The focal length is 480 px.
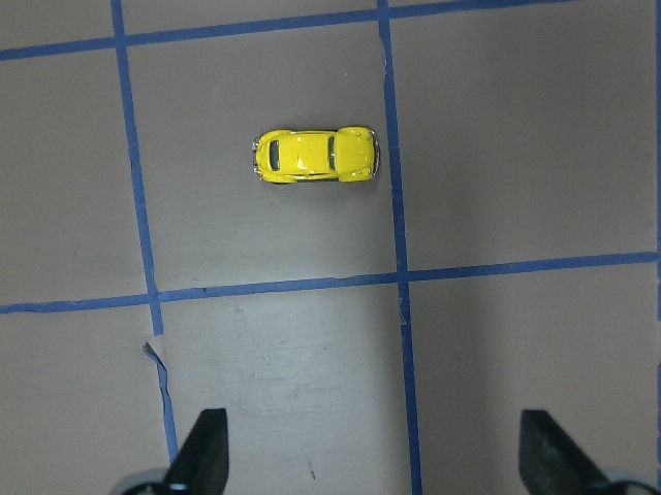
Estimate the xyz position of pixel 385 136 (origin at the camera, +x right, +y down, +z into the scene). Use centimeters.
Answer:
(4.9, -10.5, 44.4)

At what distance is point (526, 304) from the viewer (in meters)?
0.457

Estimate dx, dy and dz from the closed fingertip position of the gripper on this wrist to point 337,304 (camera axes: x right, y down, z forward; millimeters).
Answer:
(-9, -4, 303)

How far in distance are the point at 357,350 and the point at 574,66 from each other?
32.9cm

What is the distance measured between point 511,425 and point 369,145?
30.6 centimetres

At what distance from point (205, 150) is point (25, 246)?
0.202 metres

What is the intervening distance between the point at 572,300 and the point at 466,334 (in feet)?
0.345

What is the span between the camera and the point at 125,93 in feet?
1.461

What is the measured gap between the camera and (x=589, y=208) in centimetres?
44.5

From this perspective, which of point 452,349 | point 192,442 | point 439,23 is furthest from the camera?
point 452,349

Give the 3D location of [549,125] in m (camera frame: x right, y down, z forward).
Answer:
(0.198, -0.114, 0.438)

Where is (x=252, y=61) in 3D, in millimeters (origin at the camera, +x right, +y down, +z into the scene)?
(-74, -173, 439)

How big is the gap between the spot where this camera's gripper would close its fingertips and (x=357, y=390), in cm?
32.3

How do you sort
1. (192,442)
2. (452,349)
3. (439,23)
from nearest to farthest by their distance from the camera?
(192,442) < (439,23) < (452,349)

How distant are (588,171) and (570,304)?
0.126 metres

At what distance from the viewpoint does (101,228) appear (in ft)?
1.512

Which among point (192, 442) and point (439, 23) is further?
point (439, 23)

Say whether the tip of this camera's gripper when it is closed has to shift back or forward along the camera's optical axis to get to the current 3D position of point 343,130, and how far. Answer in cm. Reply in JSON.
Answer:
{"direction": "forward", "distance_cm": 26.4}

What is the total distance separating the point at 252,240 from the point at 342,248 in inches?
3.40

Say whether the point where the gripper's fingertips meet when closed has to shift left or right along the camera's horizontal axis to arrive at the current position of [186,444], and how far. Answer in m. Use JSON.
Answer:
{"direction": "left", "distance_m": 0.050}

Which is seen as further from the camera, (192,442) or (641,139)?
(641,139)

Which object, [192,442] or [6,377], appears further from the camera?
[6,377]

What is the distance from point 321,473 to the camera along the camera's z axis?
0.484 m

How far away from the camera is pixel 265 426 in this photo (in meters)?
0.480

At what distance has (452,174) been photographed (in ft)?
1.463

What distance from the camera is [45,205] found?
0.460 metres

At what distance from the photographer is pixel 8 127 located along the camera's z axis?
452 mm
